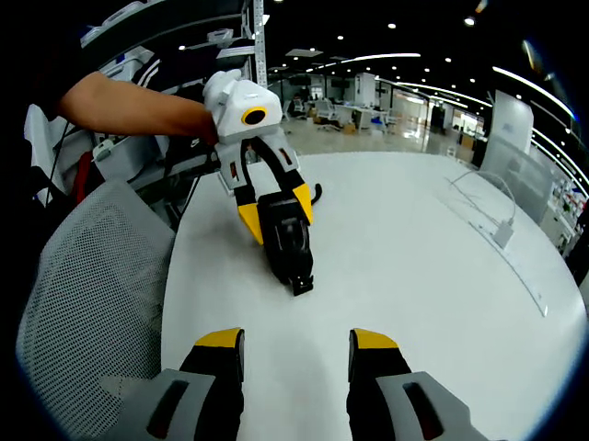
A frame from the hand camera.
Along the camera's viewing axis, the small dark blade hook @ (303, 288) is 20.3cm out.
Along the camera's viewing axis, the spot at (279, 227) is 19.1cm out.
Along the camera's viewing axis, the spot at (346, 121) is 394.8cm out.
